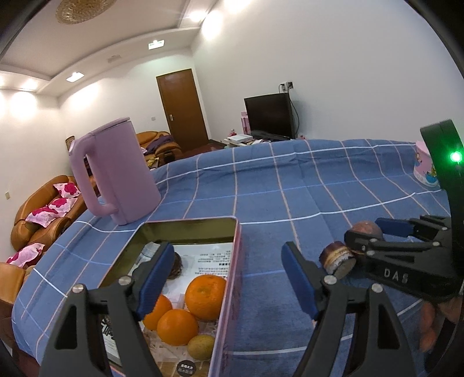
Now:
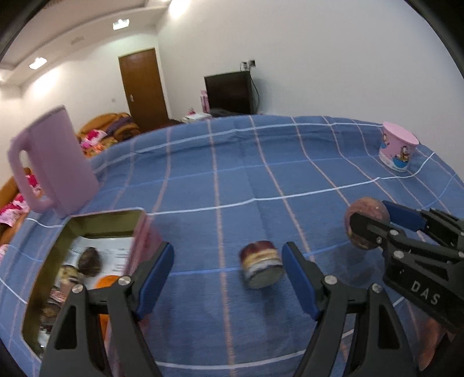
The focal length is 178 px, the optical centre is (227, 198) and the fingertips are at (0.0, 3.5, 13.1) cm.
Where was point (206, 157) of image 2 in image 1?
[270, 177]
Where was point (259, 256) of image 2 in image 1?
[340, 251]
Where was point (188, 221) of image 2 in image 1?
[268, 230]
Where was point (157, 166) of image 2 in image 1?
[224, 183]
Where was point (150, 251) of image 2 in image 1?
[241, 254]
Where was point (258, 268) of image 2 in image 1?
[342, 259]
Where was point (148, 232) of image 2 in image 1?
[241, 237]
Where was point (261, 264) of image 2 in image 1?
[343, 256]
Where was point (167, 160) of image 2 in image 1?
[235, 178]
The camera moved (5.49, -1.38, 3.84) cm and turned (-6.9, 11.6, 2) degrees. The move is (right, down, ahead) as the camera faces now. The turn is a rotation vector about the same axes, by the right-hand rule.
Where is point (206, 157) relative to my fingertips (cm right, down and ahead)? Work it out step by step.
Same point in image 1: (270, 177)
Lens distortion: too large to triangulate
Depth ≈ 32.6 cm
Right of the camera = (x − centre x) × depth / focal length = (206 − 227) × 32.6 / 178 = -3.8 cm
Down from the camera = (y − centre y) × depth / focal length = (157 − 198) × 32.6 / 178 = -7.5 cm
Offset = (right, down, depth) − fingertips = (-3.8, -7.5, 32.6) − (0.0, 3.5, 13.1) = (-3.8, -11.0, 19.5) cm
Between the fingers? no
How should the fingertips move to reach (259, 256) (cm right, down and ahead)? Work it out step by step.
Same point in image 1: (340, 251)
Lens distortion: too large to triangulate
Depth ≈ 13.4 cm
Right of the camera ≈ 2.6 cm
Down from the camera ≈ 4.6 cm
Offset = (right, down, depth) − fingertips = (2.6, 4.6, 13.4) − (0.0, 3.5, 13.1) = (2.6, 1.1, 0.3) cm
Between the fingers? maybe
